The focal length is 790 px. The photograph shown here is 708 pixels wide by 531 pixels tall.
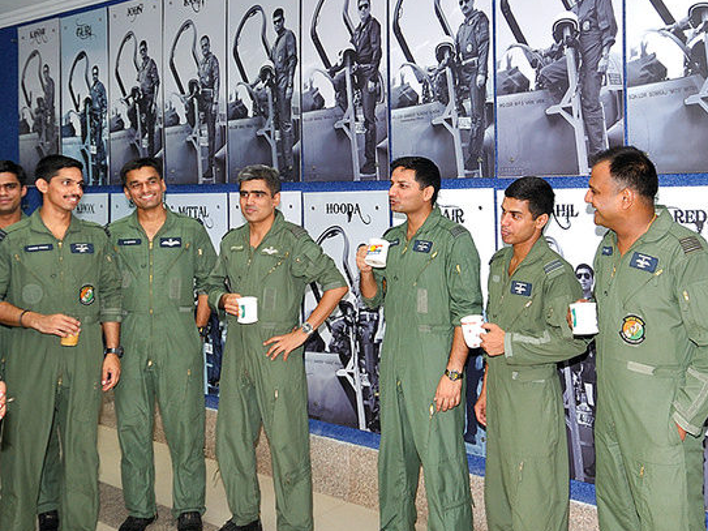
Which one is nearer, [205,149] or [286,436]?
[286,436]

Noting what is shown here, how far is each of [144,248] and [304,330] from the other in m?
0.87

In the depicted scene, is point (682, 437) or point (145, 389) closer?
point (682, 437)

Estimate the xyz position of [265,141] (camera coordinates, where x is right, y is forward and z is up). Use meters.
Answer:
(-0.52, 4.61, 0.73)

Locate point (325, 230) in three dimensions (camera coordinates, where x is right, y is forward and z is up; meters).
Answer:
(-0.16, 4.32, 0.19)

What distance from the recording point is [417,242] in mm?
3274

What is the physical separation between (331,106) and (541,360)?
206 centimetres

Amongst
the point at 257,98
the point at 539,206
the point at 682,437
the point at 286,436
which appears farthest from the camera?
the point at 257,98

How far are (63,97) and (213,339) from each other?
233cm

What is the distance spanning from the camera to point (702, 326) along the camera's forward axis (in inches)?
92.3

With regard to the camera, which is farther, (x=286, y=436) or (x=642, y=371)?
(x=286, y=436)

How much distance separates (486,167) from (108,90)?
3128 mm

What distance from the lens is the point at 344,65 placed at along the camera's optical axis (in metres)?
4.17

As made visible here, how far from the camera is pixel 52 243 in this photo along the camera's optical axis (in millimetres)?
3432

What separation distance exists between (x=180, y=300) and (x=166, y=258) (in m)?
0.21

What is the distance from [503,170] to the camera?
3.57 meters

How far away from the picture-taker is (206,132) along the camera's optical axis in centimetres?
495

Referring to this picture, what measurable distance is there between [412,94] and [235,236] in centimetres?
112

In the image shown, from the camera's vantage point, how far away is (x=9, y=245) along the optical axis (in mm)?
3414

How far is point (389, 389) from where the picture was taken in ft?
10.8

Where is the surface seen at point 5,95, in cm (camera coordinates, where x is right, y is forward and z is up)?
(-283, 635, 138)

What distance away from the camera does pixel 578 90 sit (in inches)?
130

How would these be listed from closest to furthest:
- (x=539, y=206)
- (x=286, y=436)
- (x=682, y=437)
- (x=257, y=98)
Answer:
(x=682, y=437) < (x=539, y=206) < (x=286, y=436) < (x=257, y=98)
